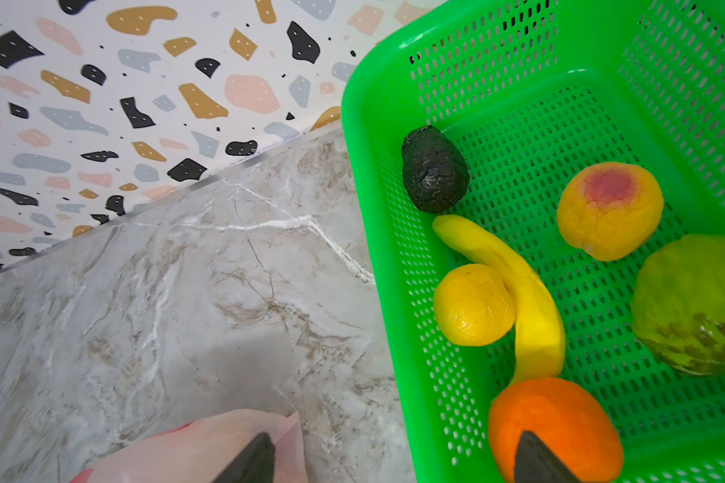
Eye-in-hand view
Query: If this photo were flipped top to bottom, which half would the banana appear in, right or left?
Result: right
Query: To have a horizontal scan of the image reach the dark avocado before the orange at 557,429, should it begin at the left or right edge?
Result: left
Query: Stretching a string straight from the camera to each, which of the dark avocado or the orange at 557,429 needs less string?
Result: the orange
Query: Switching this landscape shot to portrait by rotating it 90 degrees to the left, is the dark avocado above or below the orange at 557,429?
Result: below
